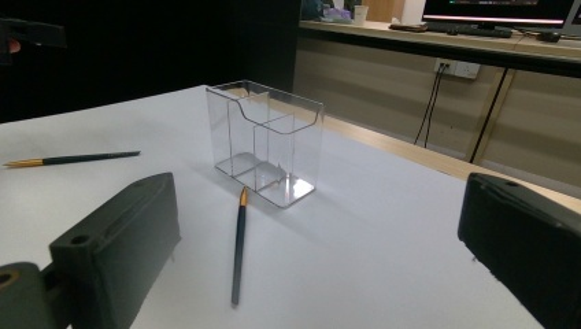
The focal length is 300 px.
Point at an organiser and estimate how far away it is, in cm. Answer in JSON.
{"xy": [282, 136], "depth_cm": 26.7}
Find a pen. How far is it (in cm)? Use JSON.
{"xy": [59, 161], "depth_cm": 36.5}
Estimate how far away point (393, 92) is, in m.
1.489
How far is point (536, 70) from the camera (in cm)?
90.2
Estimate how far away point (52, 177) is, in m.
0.340
